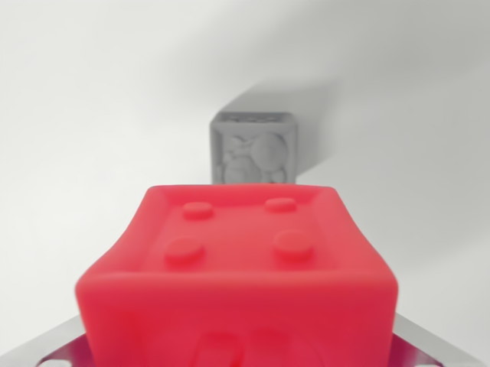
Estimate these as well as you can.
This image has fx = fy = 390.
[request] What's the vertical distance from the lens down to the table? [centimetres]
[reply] 28.5 centimeters
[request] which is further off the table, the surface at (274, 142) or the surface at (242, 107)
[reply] The surface at (274, 142)
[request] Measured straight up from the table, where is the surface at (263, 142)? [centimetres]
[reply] 5.0 centimeters
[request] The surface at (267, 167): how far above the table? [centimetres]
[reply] 5.0 centimeters
